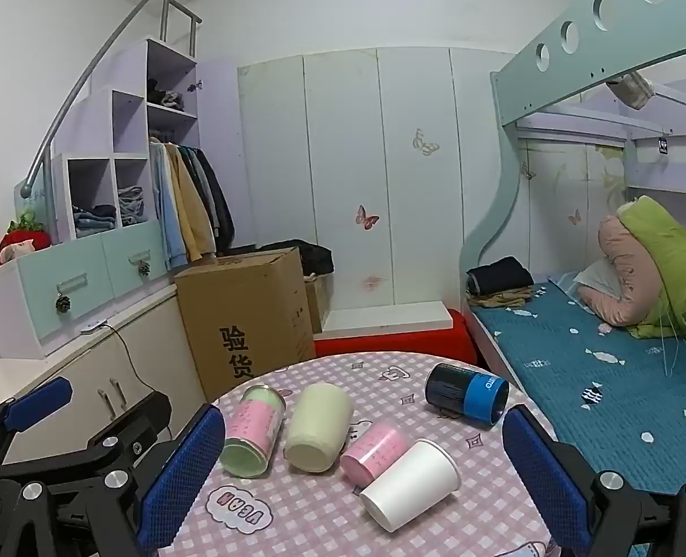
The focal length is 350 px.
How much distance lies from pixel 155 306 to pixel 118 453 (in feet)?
3.968

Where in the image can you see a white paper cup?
(413, 485)

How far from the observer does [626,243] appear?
115.4 centimetres

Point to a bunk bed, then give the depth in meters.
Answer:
[643,372], 0.813 meters

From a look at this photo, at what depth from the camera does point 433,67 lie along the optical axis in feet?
5.252

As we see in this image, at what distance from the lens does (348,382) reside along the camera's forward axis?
0.595 meters

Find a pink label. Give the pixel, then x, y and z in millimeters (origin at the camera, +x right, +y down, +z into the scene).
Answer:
[252,434], at (-113, 188, 384)

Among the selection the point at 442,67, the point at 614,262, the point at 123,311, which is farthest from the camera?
the point at 442,67

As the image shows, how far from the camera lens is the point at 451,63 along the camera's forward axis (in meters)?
1.581

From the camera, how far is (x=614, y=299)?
1185mm

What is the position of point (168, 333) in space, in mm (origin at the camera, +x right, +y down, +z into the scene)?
(-668, 196, 1196)

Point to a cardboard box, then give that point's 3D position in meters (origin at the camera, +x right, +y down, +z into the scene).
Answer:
(249, 316), at (-0.342, 0.136, 1.241)

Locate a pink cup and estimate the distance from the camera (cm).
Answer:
(376,451), 34.3 cm

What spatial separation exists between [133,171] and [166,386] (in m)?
0.922

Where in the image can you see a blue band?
(469, 395)

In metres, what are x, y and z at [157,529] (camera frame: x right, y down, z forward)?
(-0.046, 0.059, 0.058)

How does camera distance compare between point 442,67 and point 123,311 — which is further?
point 442,67

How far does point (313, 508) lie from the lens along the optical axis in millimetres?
325

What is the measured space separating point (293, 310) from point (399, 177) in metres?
0.927

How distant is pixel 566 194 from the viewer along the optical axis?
1.654 meters

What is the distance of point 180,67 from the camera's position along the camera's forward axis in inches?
62.32

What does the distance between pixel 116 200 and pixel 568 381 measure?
1.686 m
